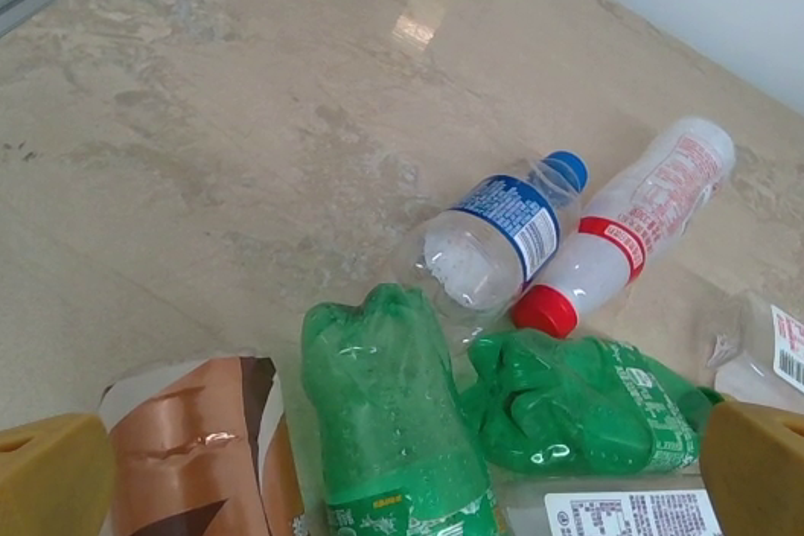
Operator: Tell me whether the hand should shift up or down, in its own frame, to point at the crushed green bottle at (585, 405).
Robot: down
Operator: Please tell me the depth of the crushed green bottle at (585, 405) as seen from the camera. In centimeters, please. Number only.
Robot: 25.0
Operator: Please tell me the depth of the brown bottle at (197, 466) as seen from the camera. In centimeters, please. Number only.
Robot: 17.4
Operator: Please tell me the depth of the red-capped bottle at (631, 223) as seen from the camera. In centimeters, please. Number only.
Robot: 32.9
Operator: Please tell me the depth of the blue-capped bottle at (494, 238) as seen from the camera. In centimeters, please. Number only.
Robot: 27.1
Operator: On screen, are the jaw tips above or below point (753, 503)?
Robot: above
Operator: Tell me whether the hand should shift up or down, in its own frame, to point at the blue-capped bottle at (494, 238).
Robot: down
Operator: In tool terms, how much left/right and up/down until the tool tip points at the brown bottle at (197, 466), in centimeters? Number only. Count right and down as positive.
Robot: [-6.0, +7.0]
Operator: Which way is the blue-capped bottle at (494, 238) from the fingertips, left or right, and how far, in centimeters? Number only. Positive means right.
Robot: +4.3
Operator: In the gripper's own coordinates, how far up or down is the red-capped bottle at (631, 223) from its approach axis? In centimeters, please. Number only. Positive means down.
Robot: +7.5
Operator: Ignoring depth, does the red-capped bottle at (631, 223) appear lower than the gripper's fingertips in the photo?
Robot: no
